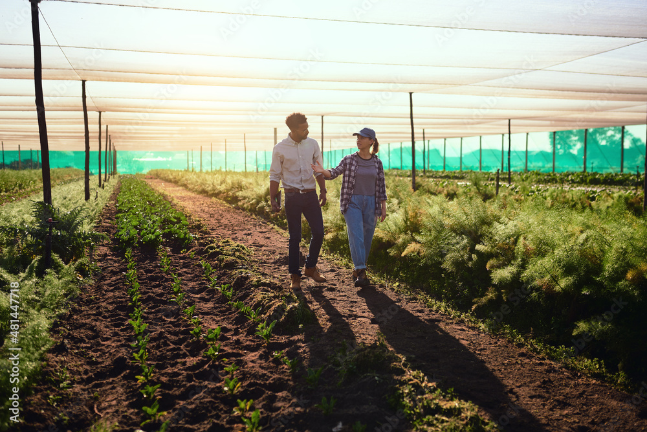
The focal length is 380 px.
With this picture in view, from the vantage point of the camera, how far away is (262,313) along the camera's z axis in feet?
13.7

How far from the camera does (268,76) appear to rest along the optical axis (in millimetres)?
8578

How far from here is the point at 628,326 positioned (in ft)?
10.3

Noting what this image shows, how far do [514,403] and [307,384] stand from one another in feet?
4.88

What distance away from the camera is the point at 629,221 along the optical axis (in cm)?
495

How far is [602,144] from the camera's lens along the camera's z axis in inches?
2256

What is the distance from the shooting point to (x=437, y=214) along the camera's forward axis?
5953mm

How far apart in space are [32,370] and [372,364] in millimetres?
2534

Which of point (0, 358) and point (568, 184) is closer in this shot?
point (0, 358)

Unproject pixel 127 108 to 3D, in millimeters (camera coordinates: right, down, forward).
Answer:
(-6680, -3653, 12930)

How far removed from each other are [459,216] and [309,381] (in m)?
3.55

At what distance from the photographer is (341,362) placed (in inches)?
123

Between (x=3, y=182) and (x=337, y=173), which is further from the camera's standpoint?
(x=3, y=182)

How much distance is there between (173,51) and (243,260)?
3971 millimetres

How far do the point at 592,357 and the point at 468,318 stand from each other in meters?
1.20

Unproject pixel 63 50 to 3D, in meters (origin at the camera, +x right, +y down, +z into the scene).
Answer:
(-4.67, -2.97, 6.82)

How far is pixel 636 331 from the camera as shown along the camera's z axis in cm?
308

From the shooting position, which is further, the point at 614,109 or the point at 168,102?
the point at 614,109

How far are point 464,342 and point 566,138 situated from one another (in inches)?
2613

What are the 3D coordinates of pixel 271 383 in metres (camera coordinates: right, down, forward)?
(-0.40, 1.29, 2.94)

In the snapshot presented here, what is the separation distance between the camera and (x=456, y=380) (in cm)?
296

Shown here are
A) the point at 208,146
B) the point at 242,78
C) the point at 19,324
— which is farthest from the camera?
the point at 208,146

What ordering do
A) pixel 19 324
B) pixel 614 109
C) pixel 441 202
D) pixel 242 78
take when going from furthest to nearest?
pixel 614 109 > pixel 242 78 > pixel 441 202 > pixel 19 324
